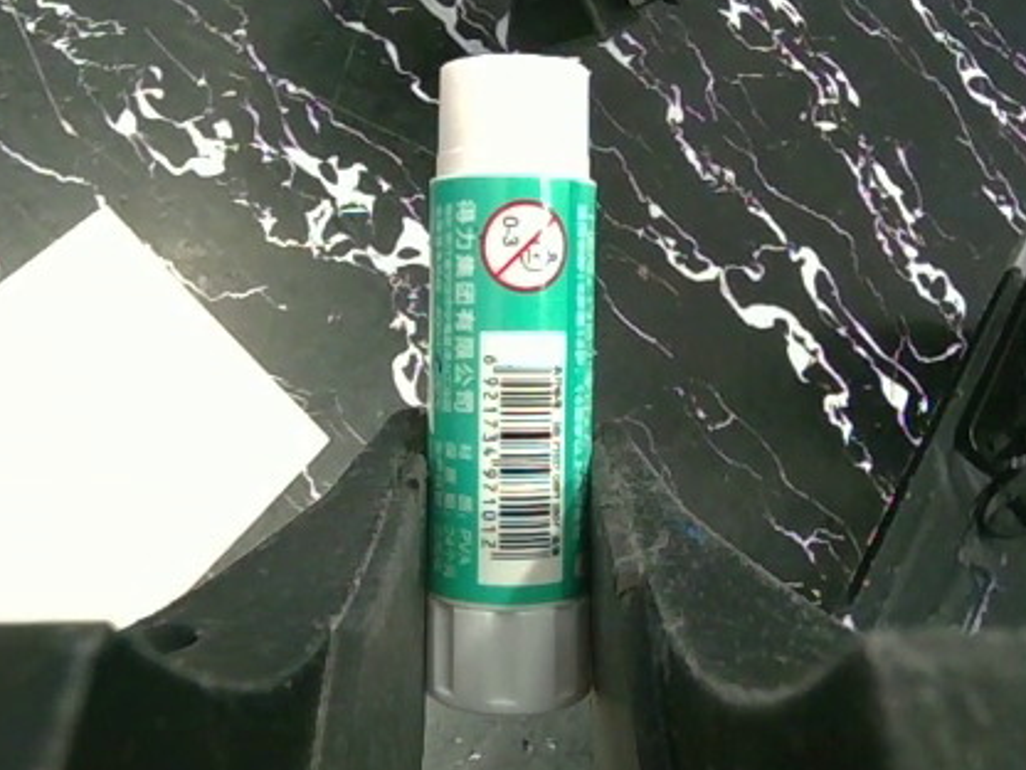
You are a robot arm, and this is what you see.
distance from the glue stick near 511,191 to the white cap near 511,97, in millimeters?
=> Just about 11 mm.
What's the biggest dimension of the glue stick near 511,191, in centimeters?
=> Around 7 cm, longest side.
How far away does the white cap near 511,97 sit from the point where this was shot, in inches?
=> Depth: 5 in.
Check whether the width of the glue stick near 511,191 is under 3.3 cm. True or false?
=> True
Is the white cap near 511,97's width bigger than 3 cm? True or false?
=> False
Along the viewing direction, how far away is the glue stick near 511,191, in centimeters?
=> 12 cm, roughly.
